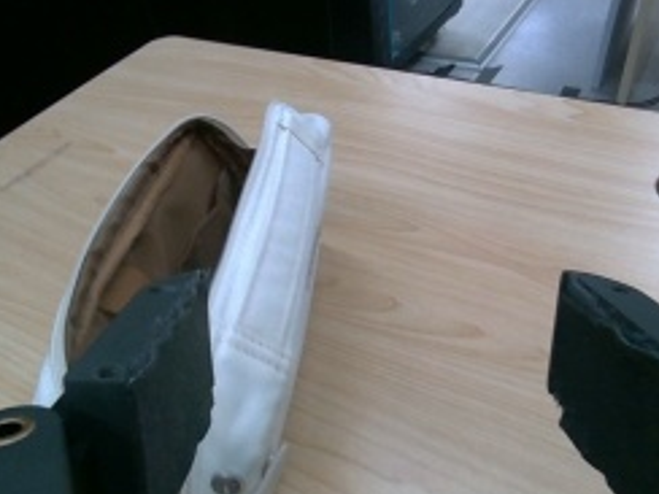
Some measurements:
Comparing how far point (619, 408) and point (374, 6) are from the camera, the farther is point (374, 6).
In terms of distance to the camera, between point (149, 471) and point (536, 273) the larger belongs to point (536, 273).
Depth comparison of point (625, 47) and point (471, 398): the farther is point (625, 47).
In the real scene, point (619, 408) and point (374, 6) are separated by 153.3 centimetres, point to point.
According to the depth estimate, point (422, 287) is 34.0 centimetres from the camera.
